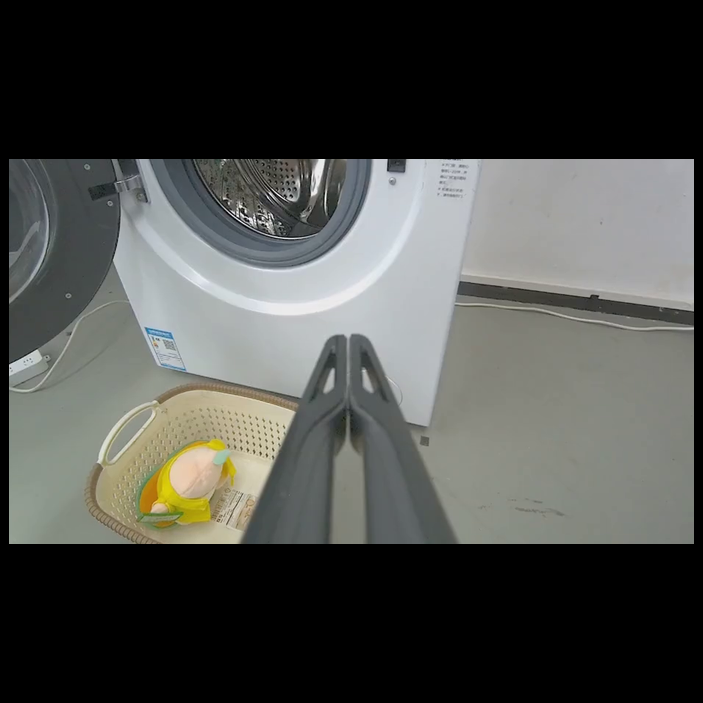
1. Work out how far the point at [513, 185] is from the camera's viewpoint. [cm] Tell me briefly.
Looks like 85.7 cm.
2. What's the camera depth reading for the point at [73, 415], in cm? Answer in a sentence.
I'd say 74.2 cm.
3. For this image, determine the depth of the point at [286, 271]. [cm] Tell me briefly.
About 56.5 cm.
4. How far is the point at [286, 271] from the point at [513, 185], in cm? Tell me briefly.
Best guess: 64.2 cm.
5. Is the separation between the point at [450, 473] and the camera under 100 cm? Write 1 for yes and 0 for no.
1
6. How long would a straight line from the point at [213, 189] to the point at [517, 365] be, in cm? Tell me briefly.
approx 74.5 cm
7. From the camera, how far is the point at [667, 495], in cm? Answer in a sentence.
It's 61.1 cm away.
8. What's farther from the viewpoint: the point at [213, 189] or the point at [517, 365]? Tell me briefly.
Farther: the point at [517, 365]
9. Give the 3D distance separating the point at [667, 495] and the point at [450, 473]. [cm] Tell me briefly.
About 35.7 cm.
